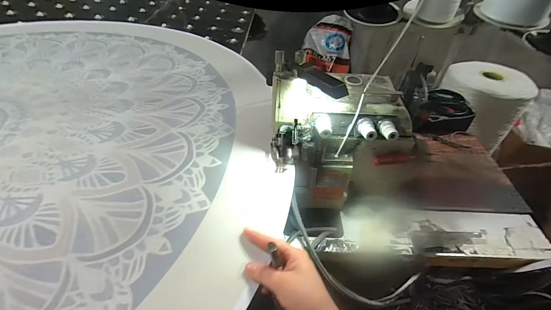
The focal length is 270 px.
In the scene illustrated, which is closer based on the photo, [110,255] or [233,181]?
[110,255]

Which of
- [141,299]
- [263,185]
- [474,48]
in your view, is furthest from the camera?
[474,48]

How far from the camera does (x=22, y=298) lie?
1.008 ft

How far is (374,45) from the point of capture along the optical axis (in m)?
1.360

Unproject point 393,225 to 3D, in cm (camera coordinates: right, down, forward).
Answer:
(22.3, 13.4, 51.2)

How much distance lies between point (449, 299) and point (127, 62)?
1.237m

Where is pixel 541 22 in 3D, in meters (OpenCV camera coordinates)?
(0.477, -0.236, 0.484)

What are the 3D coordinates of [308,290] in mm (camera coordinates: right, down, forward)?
(38, 155, 310)

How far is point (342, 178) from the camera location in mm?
475

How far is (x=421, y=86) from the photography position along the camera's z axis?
1.489 feet

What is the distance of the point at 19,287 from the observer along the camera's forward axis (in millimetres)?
314

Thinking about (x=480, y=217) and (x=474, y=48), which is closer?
(x=480, y=217)

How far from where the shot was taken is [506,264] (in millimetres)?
489

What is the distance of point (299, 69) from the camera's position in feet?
1.334

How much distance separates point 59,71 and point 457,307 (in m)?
1.366

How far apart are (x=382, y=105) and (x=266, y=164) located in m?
0.209

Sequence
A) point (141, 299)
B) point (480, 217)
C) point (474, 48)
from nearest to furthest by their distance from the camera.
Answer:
point (141, 299) < point (480, 217) < point (474, 48)

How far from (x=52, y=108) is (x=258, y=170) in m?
0.431

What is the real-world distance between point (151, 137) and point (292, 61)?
1.602 meters

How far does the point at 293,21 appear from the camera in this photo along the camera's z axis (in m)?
1.710

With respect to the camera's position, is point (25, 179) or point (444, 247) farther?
point (444, 247)

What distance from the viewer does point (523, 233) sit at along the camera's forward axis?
20.05 inches

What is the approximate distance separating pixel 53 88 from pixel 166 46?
291mm
